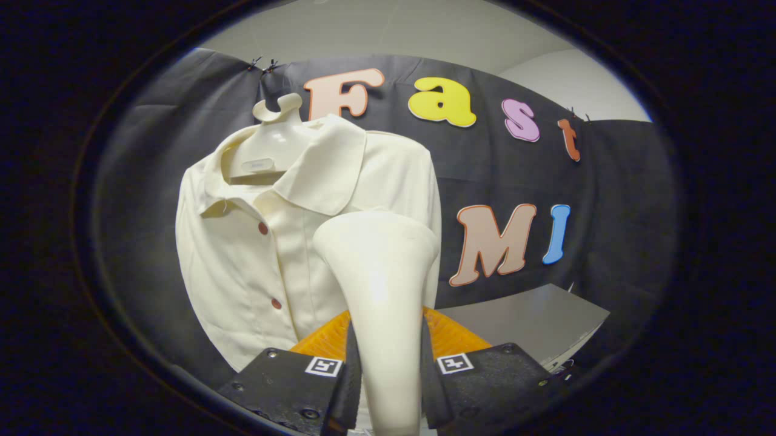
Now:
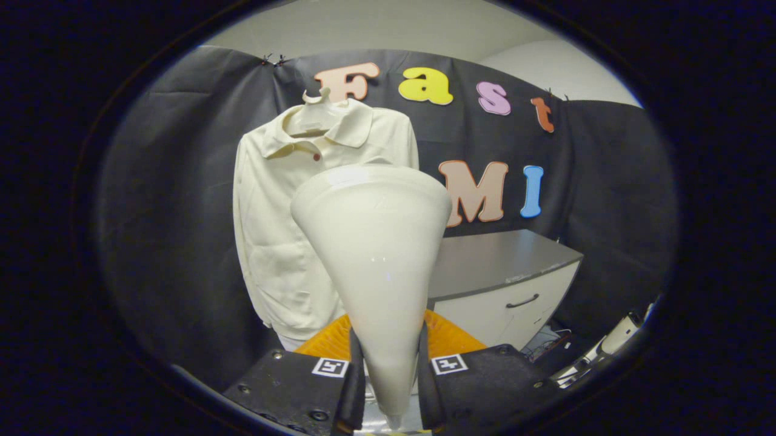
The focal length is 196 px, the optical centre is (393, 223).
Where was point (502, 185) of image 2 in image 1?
[528, 231]
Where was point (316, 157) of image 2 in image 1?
[263, 228]
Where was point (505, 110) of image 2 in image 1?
[534, 135]
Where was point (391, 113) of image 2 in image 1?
[399, 142]
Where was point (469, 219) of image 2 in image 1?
[487, 274]
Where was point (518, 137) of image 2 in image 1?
[546, 170]
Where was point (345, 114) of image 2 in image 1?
[312, 143]
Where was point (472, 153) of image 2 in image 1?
[498, 194]
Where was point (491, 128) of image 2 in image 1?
[519, 159]
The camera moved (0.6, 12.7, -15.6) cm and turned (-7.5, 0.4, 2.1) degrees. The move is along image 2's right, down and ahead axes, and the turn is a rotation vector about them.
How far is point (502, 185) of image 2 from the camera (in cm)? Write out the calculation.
Same point in image 1: (528, 231)
Lens distortion: too large to triangulate
Depth by eye ~ 73.2 cm
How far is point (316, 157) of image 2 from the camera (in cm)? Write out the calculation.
Same point in image 1: (263, 228)
Lens distortion: too large to triangulate
Depth by eye ~ 31.8 cm
